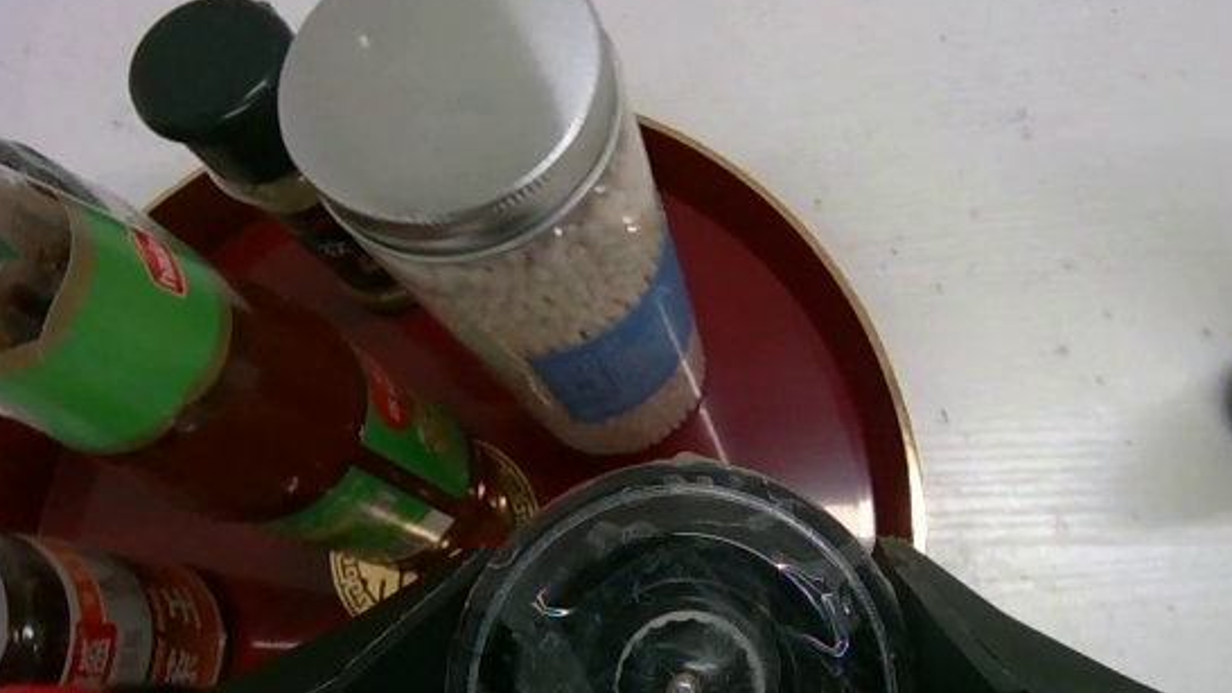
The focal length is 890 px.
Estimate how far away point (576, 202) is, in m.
0.156
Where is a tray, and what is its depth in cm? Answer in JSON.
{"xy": [799, 407], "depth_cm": 28.4}
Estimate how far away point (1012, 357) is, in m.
0.285
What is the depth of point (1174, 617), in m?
0.260
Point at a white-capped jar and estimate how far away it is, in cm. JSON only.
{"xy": [459, 123], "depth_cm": 14.6}
